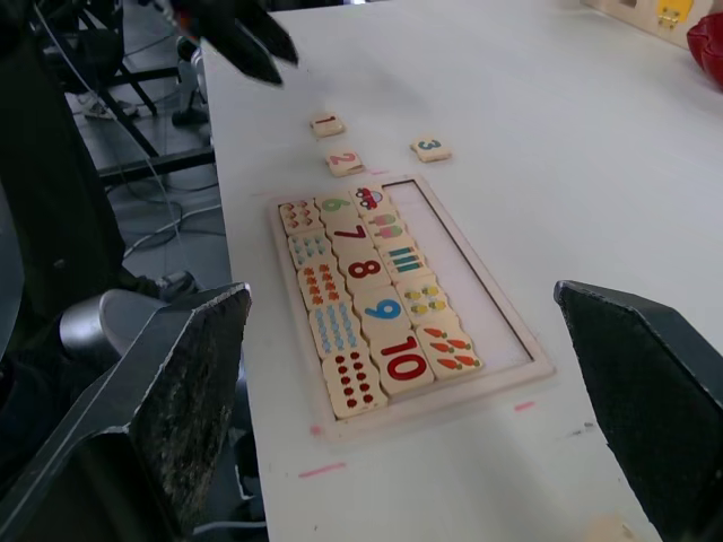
Say how far the tile at pixel <447, 347> is from the puzzle board at pixel <410, 332>. (Unit: centimeters)
2.3 cm
Tell me how wide the puzzle board at pixel <410, 332> is. (Unit: centimeters)
12.8 cm
Compute the depth of the tile at pixel <447, 347> in camera coordinates. (Unit: centimeters)
24.6 cm
In this picture, how far from the camera is the puzzle board at pixel <410, 332>? (Unit: centimeters)
25.5 cm
